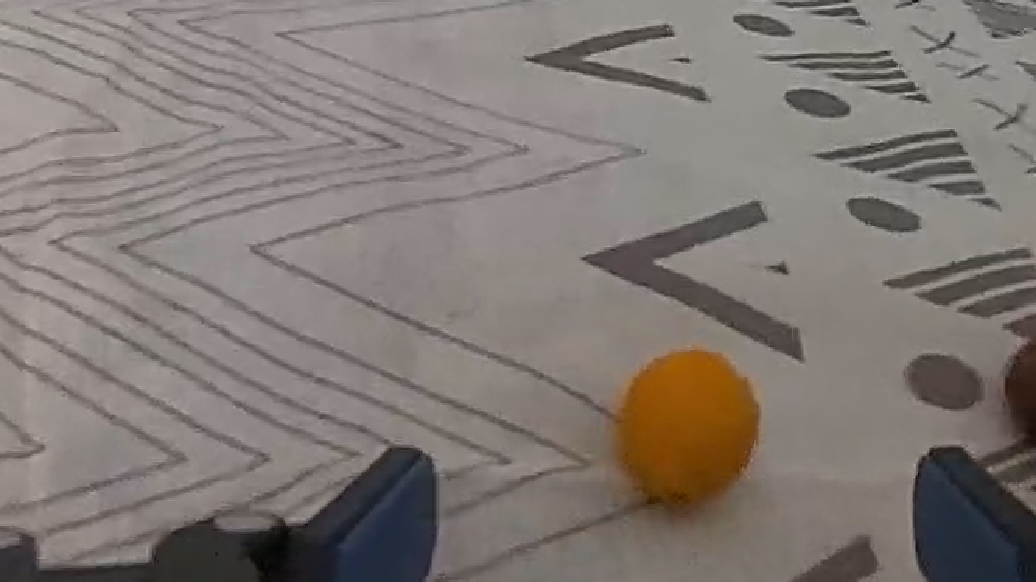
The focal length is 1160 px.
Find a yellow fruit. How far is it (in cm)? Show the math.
Pixel: (689, 417)
Endpoints: (688, 350), (688, 503)
Apparent span = 503 − 350 = 153 px
Actual span ≈ 2.5 cm
Depth = focal length × actual span / apparent span = 1160 × 2.5 / 153 = 19.0 cm
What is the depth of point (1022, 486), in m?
0.215
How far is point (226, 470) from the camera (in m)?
0.166
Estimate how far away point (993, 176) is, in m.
0.300
